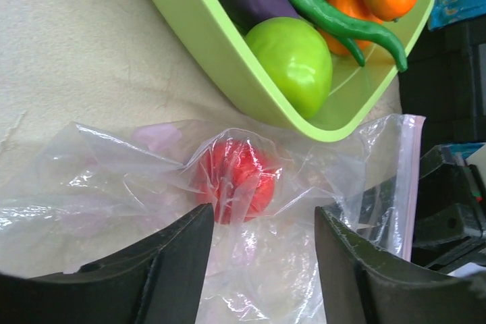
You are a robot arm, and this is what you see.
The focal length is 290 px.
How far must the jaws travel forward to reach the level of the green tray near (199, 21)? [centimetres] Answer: 8.6 centimetres in the pointing direction.
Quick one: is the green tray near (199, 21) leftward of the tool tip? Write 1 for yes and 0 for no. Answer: 1
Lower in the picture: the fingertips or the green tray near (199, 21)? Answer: In the picture, the fingertips appear lower than the green tray near (199, 21).
